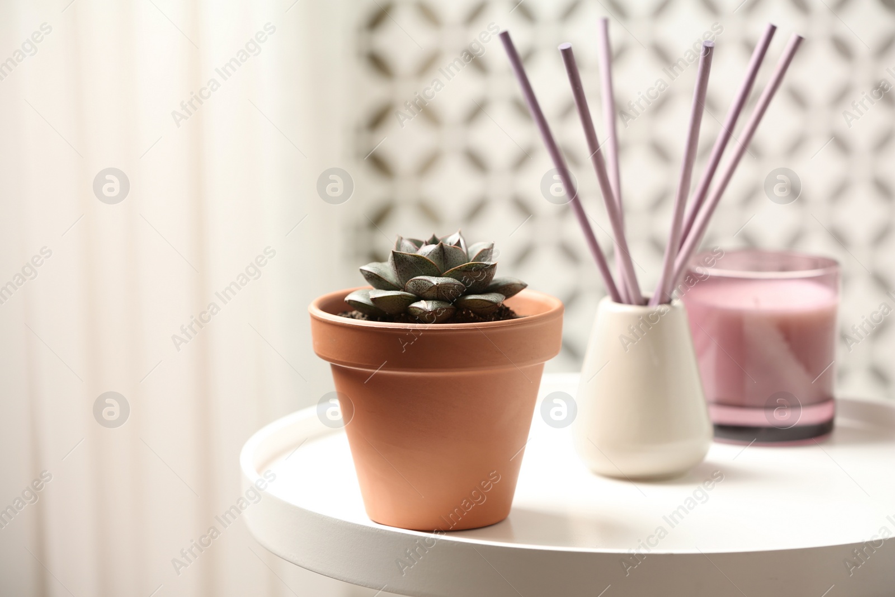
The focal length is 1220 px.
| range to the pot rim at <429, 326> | 47.3 cm |
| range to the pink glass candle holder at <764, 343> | 59.5 cm |
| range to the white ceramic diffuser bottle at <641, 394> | 55.1 cm |
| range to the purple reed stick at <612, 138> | 57.1 cm |
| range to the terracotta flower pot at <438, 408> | 48.4 cm |
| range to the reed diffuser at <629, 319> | 55.5 cm |
